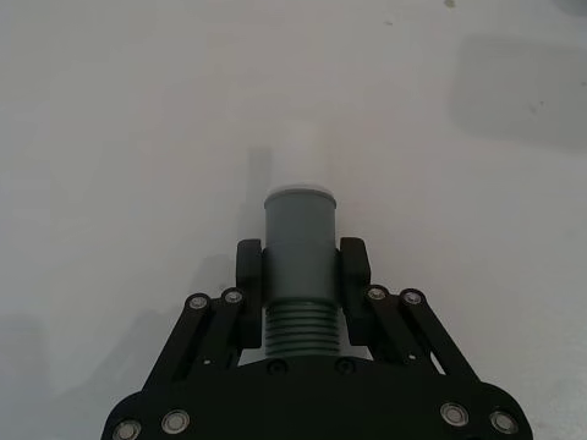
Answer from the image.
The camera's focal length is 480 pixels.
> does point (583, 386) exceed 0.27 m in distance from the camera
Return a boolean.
false
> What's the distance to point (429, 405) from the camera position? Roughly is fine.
I'd estimate 10 cm.
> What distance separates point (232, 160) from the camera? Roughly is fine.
The camera is 20 cm from point (232, 160).
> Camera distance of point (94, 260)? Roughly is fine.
18 cm.
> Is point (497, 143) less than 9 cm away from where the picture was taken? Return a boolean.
false
